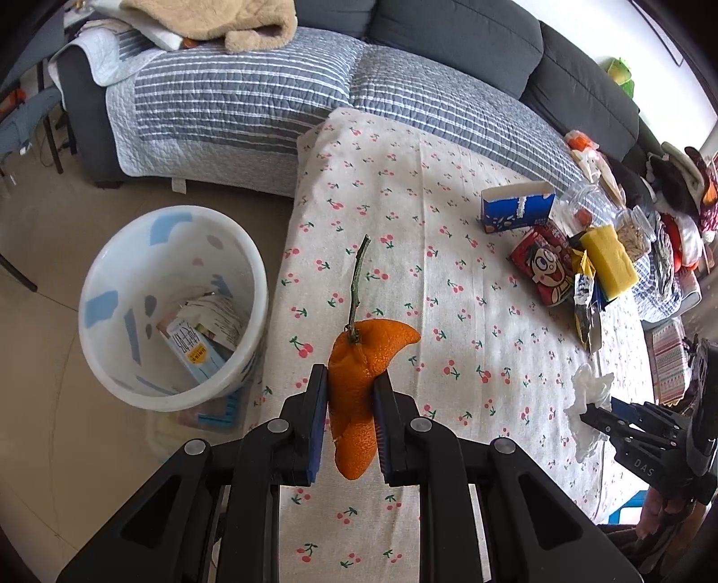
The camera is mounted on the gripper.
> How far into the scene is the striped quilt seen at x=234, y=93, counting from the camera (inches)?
Maybe 13.6 in.
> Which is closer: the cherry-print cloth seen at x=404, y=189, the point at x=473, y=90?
The cherry-print cloth seen at x=404, y=189.
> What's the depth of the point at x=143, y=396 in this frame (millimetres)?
About 156 mm from the camera.
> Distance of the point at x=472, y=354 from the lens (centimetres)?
Depth: 22.2 cm.
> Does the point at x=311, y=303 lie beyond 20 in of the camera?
No.
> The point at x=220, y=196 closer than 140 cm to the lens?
Yes.
